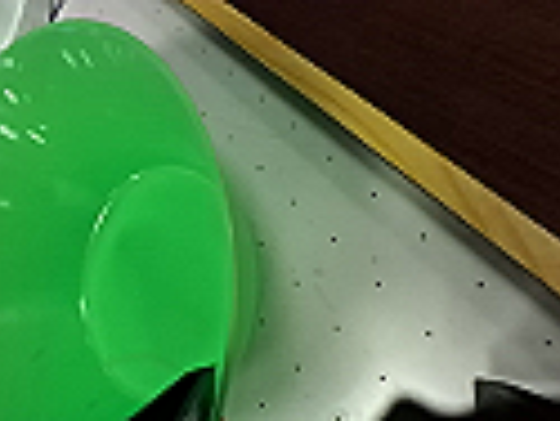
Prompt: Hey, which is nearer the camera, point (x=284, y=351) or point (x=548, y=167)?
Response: point (x=284, y=351)

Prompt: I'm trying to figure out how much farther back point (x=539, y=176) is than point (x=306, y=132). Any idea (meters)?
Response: 0.571

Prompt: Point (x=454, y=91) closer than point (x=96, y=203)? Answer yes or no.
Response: No

